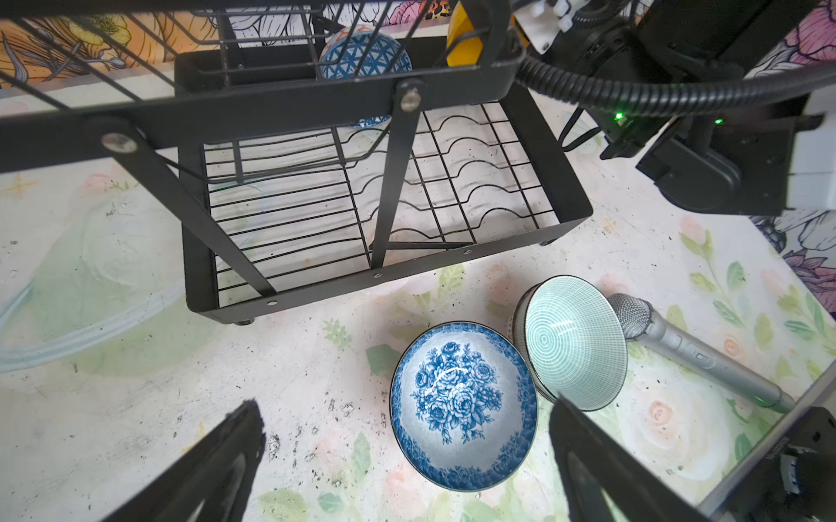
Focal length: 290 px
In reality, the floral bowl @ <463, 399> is 12 cm wide.
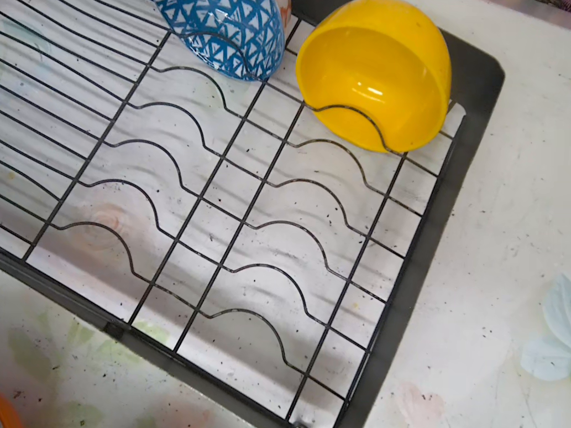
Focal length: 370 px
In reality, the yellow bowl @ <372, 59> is 10 cm wide.
